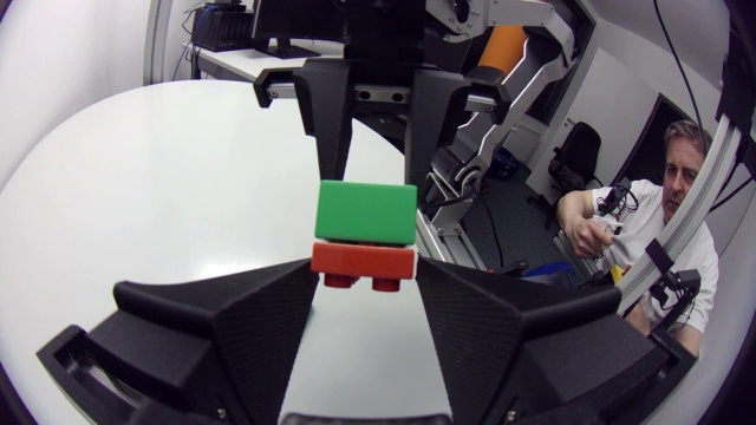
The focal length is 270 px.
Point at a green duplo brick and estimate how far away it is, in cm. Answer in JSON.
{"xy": [366, 211], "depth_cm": 8.4}
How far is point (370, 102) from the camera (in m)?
0.159
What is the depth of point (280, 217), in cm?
37.8
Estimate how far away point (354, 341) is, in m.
0.268
